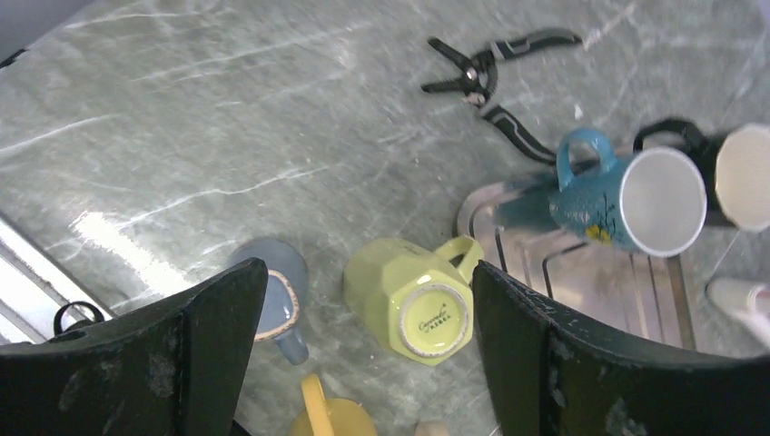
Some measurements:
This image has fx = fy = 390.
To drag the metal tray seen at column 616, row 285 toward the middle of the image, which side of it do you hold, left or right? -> Left
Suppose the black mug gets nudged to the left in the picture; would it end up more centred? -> Yes
